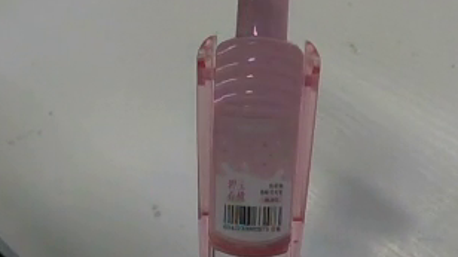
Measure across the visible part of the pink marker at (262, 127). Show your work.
Physical size ≈ 2.6 cm
Opposite edges: (198, 127), (313, 127)
Size in pixels = 313 − 198 = 115 px
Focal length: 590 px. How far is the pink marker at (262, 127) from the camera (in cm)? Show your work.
Distance = focal length × physical size ÷ size in pixels = 590 × 2.6 ÷ 115 = 13.3 cm
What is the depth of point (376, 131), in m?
0.343
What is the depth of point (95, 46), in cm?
42.0
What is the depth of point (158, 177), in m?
0.377
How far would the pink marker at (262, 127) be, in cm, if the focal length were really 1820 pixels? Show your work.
Distance = focal length × physical size ÷ size in pixels = 1820 × 2.6 ÷ 115 = 41.1 cm
